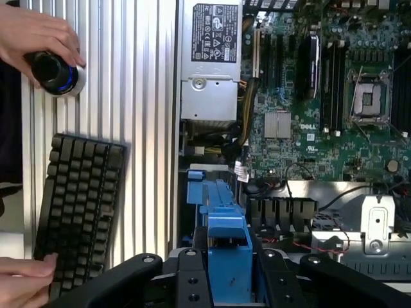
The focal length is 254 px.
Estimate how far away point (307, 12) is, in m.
0.405
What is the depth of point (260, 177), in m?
0.437
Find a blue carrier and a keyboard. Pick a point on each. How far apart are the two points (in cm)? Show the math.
Blue carrier: pixel (224, 224), depth ≈ 12.2 cm
Keyboard: pixel (81, 205), depth ≈ 42.4 cm
Difference across the image ≈ 22.4 cm
Depth difference = 42.4 − 12.2 = 30.2 cm
Straight-line distance = √(difference across the image² + depth difference²) = √(22.4² + 30.2²) = 37.6 cm
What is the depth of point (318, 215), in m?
0.428
